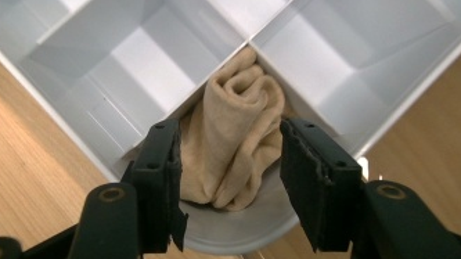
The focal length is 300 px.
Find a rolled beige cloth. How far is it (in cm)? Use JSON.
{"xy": [234, 135], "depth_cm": 12.6}
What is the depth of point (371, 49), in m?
0.191
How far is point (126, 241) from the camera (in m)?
0.053
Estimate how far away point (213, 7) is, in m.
0.136
